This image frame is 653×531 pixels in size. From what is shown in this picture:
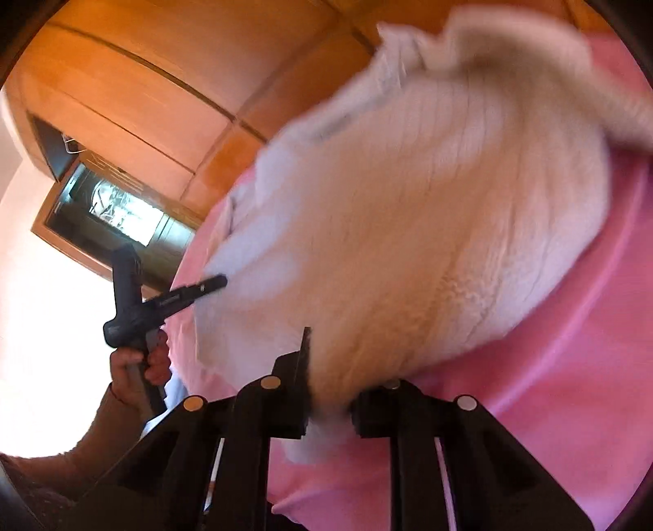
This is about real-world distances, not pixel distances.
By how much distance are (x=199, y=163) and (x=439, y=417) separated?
1094mm

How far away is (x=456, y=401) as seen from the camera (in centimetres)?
7.0

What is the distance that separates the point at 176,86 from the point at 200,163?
37.4 cm

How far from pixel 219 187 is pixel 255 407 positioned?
3.648ft

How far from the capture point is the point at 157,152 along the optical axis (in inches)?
32.74

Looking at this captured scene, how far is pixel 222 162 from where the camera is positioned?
0.846 metres

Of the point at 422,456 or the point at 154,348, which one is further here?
the point at 154,348

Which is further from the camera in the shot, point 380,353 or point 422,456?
point 380,353

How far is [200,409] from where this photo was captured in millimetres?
68

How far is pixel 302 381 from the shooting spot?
89mm

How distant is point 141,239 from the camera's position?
2620 millimetres

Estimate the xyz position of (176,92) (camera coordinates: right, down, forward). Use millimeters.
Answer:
(-483, -580, 547)

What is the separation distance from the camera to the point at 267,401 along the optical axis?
75mm

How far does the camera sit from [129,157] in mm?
876

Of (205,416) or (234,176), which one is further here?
(234,176)

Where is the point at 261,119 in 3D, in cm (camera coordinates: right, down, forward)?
(-19.1, -45.4, 63.3)

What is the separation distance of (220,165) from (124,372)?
855 millimetres

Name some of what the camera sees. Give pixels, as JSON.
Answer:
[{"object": "white sweater", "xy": [429, 213]}]
